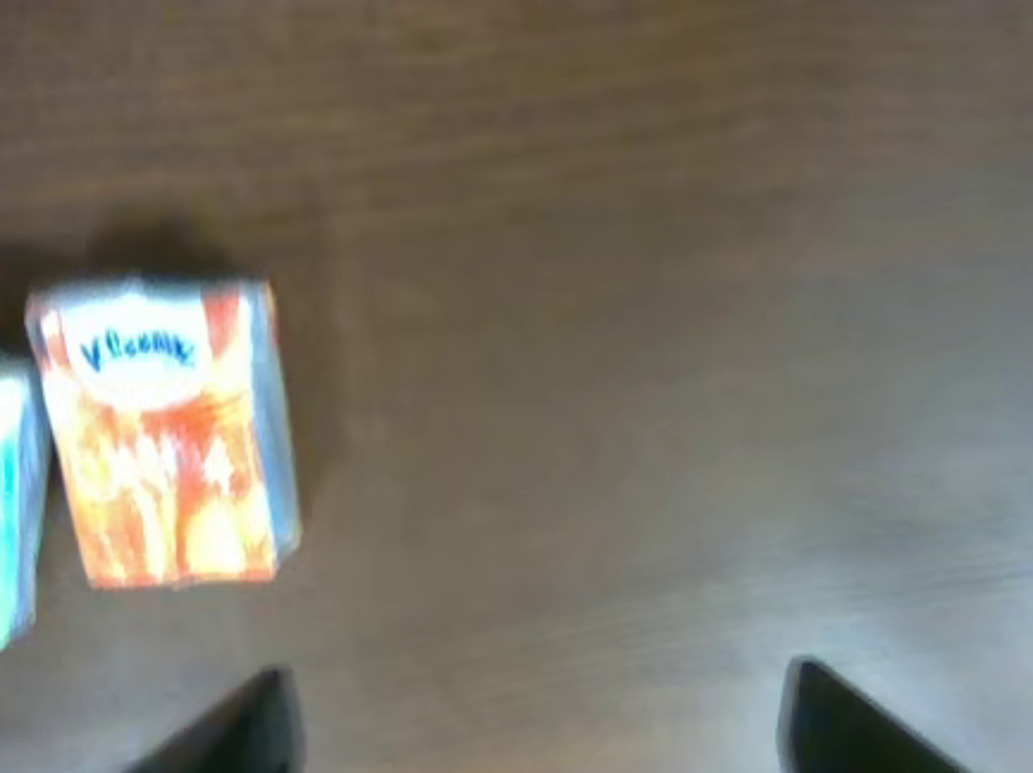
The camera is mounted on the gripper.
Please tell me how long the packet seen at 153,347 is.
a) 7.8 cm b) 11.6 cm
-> a) 7.8 cm
